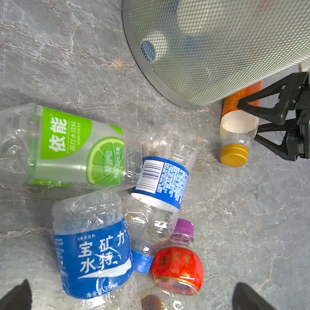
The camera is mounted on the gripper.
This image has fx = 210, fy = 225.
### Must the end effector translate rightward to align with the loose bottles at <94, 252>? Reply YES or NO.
NO

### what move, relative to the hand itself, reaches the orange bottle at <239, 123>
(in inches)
The move is 7.5in right, 0.3in up and 11.1in forward.

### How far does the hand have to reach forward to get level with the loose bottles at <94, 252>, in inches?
Looks like 2.3in.

